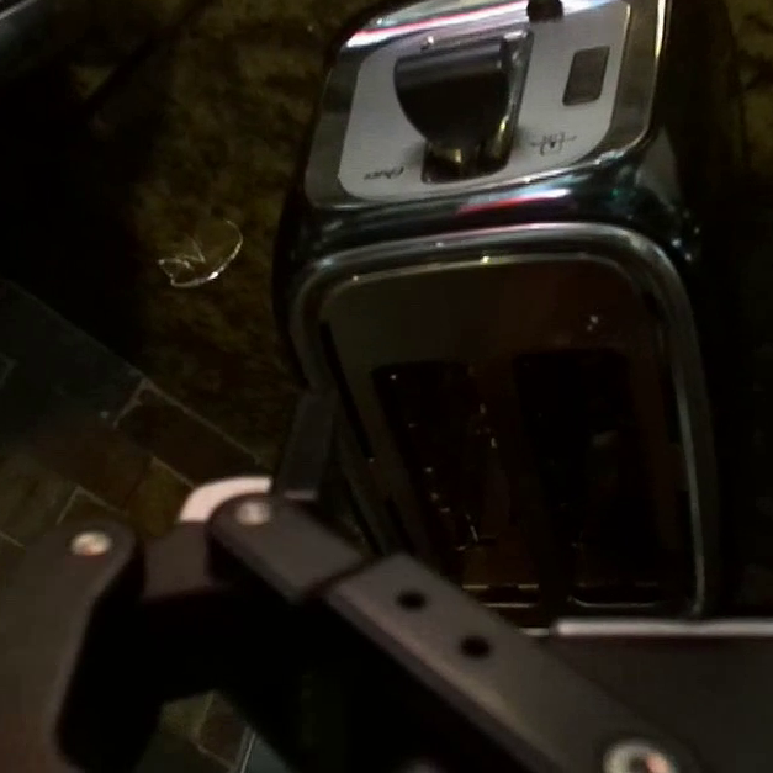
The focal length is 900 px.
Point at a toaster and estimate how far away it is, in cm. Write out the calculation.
Pixel: (507, 241)
Edges: (275, 288), (734, 288)
Size in pixels = 734 - 275 = 459 px
Actual size: about 14.4 cm
Distance = focal length * actual size / size in pixels = 900 * 14.4 / 459 = 28.2 cm
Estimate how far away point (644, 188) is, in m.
0.264
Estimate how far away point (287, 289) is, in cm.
29.3
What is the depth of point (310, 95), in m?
0.447
